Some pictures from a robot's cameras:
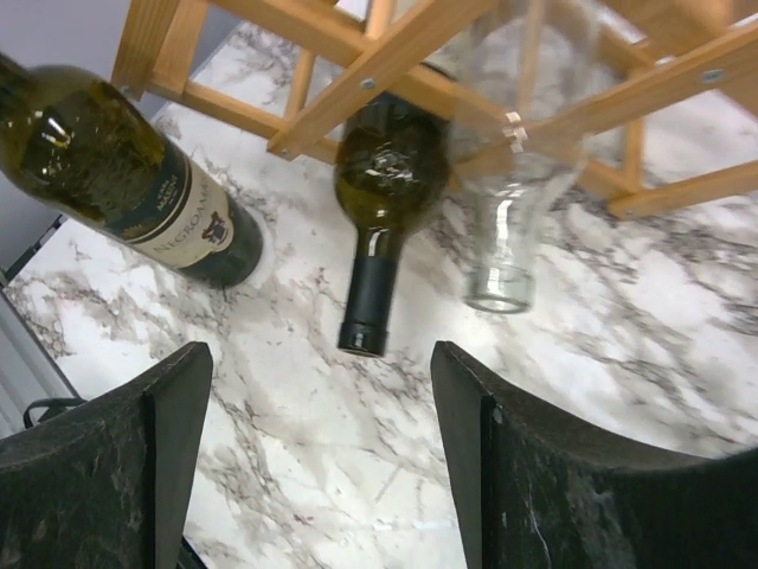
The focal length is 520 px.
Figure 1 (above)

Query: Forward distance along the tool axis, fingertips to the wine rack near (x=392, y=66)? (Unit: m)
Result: 0.159 m.
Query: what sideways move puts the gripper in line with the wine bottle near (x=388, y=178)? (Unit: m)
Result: Right 0.034 m.
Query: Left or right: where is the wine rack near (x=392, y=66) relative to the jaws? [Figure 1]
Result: Right.
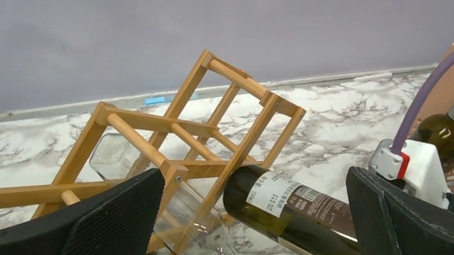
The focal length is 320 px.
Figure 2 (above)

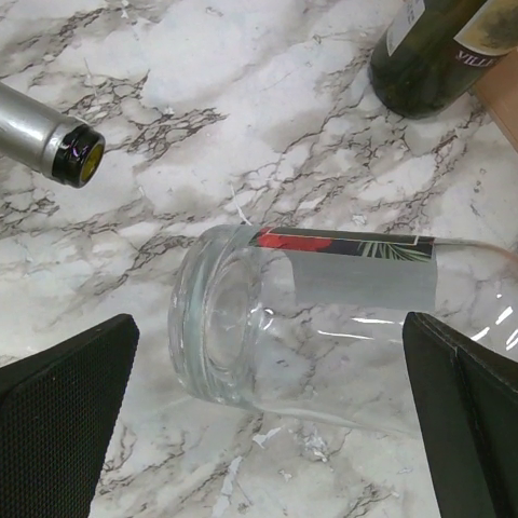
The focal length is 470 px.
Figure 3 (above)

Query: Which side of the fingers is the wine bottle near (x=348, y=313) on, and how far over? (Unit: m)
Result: Right 0.029 m.
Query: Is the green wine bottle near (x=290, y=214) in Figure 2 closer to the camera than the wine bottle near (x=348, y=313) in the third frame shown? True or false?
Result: False.
